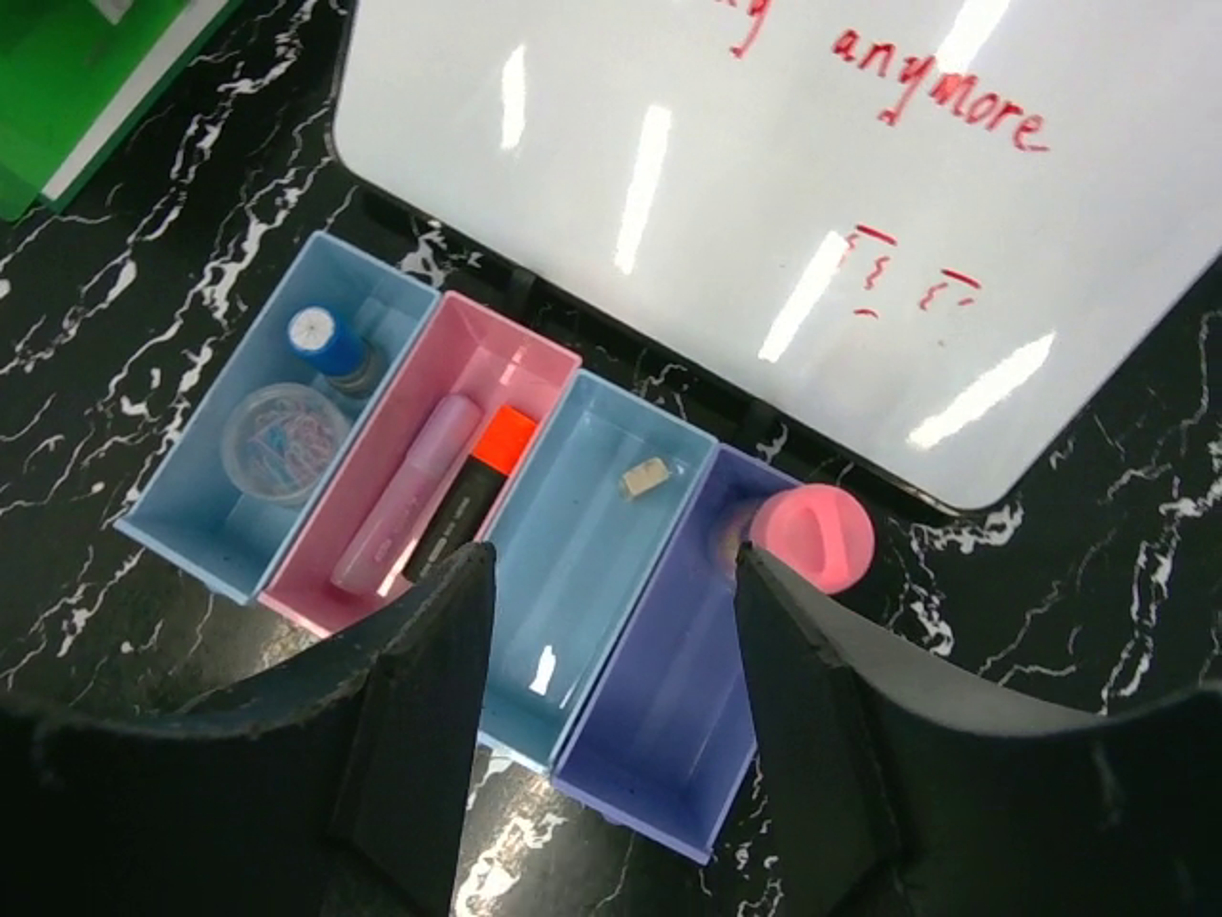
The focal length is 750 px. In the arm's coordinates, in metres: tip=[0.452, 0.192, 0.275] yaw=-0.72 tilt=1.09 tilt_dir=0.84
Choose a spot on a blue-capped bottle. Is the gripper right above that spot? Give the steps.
Blue-capped bottle: pixel (325, 342)
Spot straight below the gripper: (609, 609)
Error right in the image ≈ -0.135 m
Error up in the image ≈ 0.124 m
Image right, in the arm's axes = (cos(yaw), sin(yaw)) = (cos(-0.72), sin(-0.72)) = (0.752, -0.659)
Image up, in the arm's axes = (-sin(yaw), cos(yaw)) = (0.659, 0.752)
Move = error right × image right + error up × image up = -0.135 × (0.752, -0.659) + 0.124 × (0.659, 0.752) = (-0.020, 0.182) m
Target = tip + move = (0.452, 0.192) + (-0.020, 0.182) = (0.432, 0.374) m
Length of the move = √((-0.020)² + 0.182²) = 0.183 m
Lined up (within 0.02 m)? 0.183 ≥ 0.02, so no
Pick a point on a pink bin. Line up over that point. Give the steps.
Pink bin: pixel (472, 352)
Spot straight below the gripper: (609, 609)
Error right in the image ≈ -0.075 m
Error up in the image ≈ 0.140 m
Image right, in the arm's axes = (cos(yaw), sin(yaw)) = (cos(-0.72), sin(-0.72)) = (0.752, -0.659)
Image up, in the arm's axes = (-sin(yaw), cos(yaw)) = (0.659, 0.752)
Move = error right × image right + error up × image up = -0.075 × (0.752, -0.659) + 0.140 × (0.659, 0.752) = (0.036, 0.155) m
Target = tip + move = (0.452, 0.192) + (0.036, 0.155) = (0.488, 0.347) m
Length of the move = √(0.036² + 0.155²) = 0.159 m
Already lined up (within 0.02 m)? 0.159 ≥ 0.02, so no
